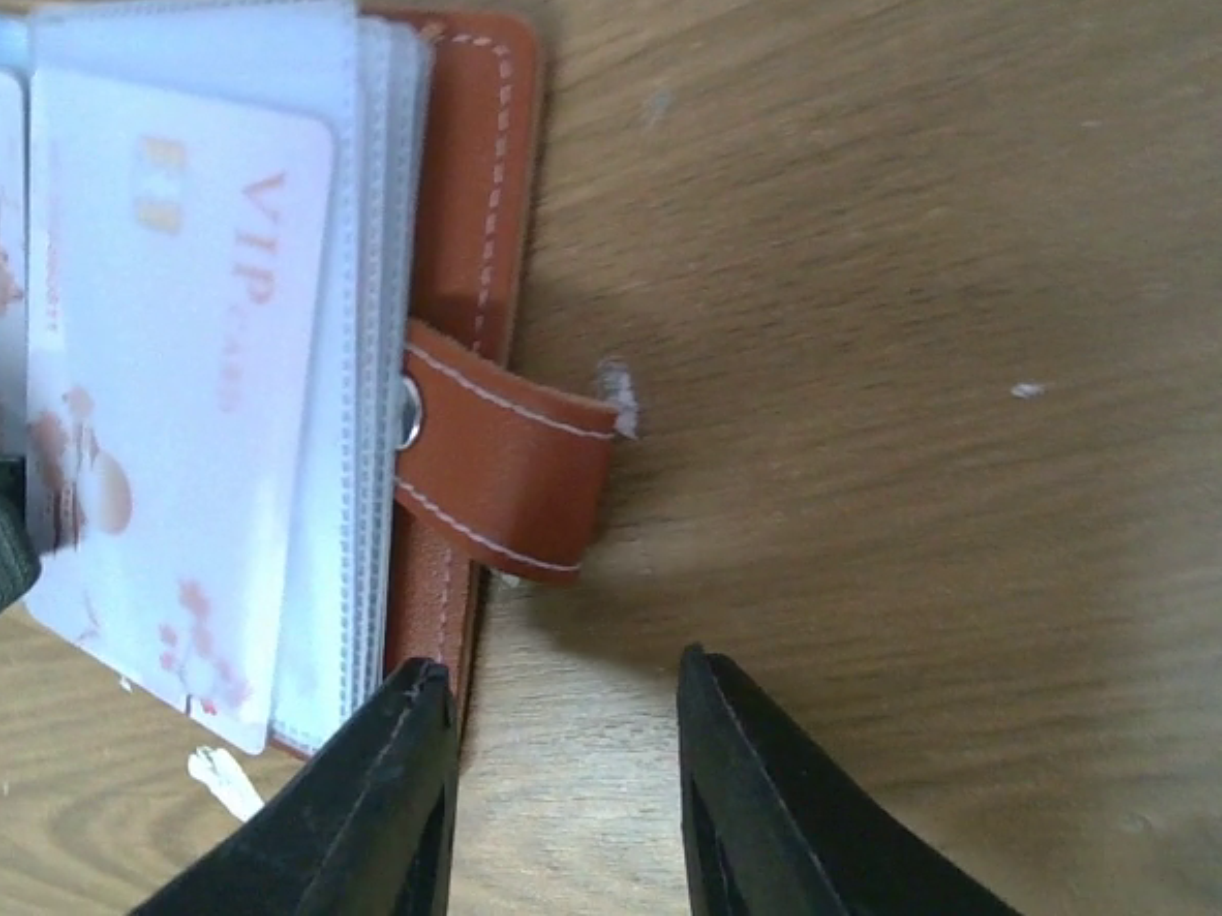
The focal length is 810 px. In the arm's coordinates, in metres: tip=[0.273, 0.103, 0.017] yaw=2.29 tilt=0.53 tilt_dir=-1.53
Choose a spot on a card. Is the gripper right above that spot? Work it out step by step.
Card: at (176, 207)
Where the gripper would land: (595, 672)
Gap right in the image ≈ -0.050 m
Gap up in the image ≈ 0.060 m
Image right, in the arm's axes = (cos(yaw), sin(yaw)) = (cos(2.29), sin(2.29)) = (-0.659, 0.752)
Image up, in the arm's axes = (-sin(yaw), cos(yaw)) = (-0.752, -0.659)
Move = gap right × image right + gap up × image up = -0.050 × (-0.659, 0.752) + 0.060 × (-0.752, -0.659) = (-0.012, -0.077) m
Target = tip + move = (0.273, 0.103) + (-0.012, -0.077) = (0.261, 0.026) m
Length of the move = √((-0.012)² + (-0.077)²) = 0.078 m
Lined up (within 0.02 m)? 0.078 ≥ 0.02, so no
